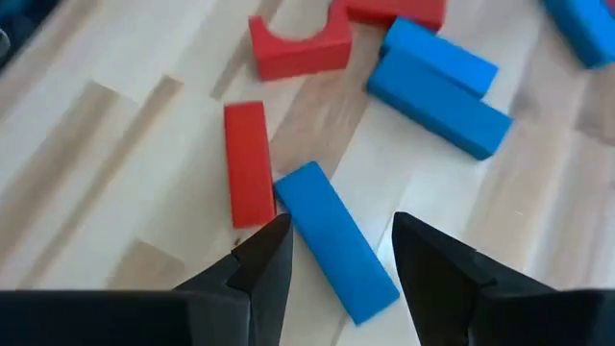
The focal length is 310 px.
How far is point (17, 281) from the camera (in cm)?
17.6
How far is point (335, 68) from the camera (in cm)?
21.2
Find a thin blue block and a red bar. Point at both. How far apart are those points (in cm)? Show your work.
Thin blue block: at (408, 86), depth ~ 19.6 cm
Red bar: at (251, 184), depth ~ 17.9 cm
Gap in the image plane ~ 11.4 cm
Depth gap = 19.6 - 17.9 = 1.7 cm
Total distance = sqrt(gap in the image plane**2 + depth gap**2) = sqrt(11.4**2 + 1.7**2) = 11.5 cm
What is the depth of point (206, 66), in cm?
21.3
